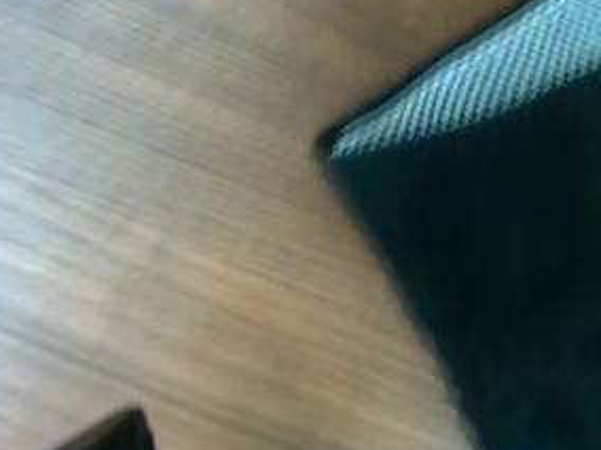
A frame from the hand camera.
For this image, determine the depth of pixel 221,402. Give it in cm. 15.4 cm.
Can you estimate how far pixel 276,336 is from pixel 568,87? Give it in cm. 7.9 cm.
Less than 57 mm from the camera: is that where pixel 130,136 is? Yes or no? No.
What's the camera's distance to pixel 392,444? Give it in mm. 158 mm.
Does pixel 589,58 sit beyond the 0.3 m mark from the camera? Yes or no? No.
